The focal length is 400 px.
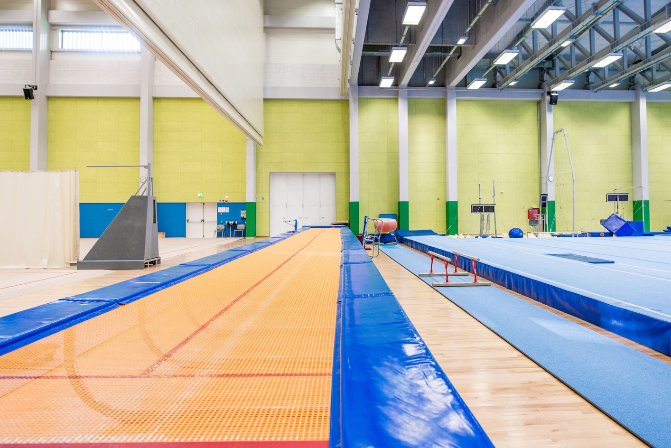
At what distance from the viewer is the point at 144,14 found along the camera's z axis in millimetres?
6110

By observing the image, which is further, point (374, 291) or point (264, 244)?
point (264, 244)

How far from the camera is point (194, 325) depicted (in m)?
2.71

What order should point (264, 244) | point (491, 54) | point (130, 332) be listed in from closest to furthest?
point (130, 332) < point (264, 244) < point (491, 54)

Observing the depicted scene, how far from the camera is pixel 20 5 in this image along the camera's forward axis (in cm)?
1567

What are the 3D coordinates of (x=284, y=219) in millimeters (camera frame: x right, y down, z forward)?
(-1984, -189, 16292)

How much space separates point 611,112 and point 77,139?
21.2 meters

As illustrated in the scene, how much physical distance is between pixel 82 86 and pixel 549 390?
18.2m

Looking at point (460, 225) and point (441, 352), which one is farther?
point (460, 225)

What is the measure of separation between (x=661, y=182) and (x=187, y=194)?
19249 millimetres

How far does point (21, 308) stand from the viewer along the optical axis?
182 inches

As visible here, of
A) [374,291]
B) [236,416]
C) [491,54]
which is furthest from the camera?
[491,54]

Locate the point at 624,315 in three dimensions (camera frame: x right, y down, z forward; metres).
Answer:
(2.31, 0.73, 3.06)

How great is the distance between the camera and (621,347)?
283cm

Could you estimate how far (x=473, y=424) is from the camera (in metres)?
1.19

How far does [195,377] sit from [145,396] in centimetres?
23

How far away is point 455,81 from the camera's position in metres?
14.6

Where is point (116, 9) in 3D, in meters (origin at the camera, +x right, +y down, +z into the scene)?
(-2.87, -2.85, 5.45)

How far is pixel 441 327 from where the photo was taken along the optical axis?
3.61 meters

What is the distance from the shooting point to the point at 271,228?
16.4m

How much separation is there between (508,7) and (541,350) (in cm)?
995

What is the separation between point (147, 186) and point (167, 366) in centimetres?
633

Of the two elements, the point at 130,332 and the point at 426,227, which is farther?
the point at 426,227
